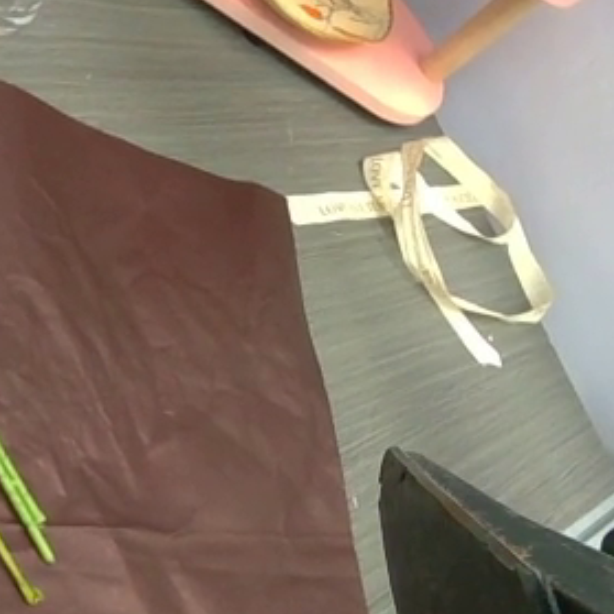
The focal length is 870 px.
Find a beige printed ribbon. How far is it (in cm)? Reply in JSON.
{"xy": [388, 174], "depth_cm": 76.6}
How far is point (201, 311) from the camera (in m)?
0.568
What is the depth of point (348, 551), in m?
0.559
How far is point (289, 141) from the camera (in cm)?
70.5
